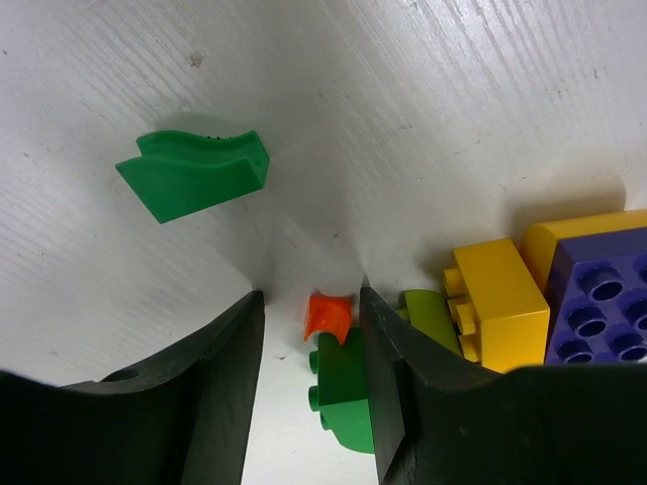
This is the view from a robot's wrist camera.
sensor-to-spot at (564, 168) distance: 0.113 m
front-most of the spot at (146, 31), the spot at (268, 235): The spot at (146, 31)
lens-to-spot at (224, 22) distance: 0.089 m
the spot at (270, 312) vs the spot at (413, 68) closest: The spot at (413, 68)
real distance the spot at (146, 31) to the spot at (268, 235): 0.064 m
